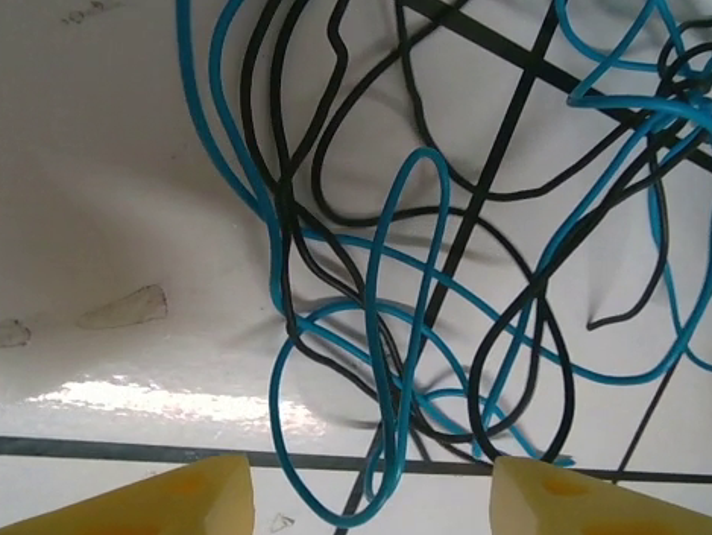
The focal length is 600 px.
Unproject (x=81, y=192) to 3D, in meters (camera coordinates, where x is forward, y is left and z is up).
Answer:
(0.099, 0.045, 0.012)

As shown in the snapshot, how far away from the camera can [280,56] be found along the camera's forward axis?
0.104 m

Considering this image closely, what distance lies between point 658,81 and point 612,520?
113 mm

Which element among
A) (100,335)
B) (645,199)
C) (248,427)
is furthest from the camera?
(645,199)

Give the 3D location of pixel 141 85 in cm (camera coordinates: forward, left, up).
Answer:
(9.7, 3.5, 2.9)

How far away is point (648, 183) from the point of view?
0.143 meters

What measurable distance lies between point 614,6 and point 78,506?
0.139 m

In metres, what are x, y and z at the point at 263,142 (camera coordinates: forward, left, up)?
(0.109, 0.017, 0.023)

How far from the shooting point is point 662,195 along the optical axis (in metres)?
0.158

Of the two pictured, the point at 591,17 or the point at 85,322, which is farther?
the point at 591,17

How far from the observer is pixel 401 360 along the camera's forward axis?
0.139m

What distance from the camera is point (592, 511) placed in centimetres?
7.2

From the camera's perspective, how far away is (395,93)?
116 millimetres

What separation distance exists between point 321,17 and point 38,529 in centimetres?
8.8

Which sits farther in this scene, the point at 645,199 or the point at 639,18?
the point at 645,199

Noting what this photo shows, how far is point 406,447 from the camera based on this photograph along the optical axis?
0.142 metres

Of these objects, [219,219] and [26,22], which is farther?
[219,219]

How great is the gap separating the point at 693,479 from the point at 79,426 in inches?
8.41

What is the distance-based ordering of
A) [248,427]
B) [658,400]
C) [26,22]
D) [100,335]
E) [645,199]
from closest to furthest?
[26,22]
[100,335]
[248,427]
[645,199]
[658,400]

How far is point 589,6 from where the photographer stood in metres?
0.128

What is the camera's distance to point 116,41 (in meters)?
0.093

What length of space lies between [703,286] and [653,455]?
6.2 cm
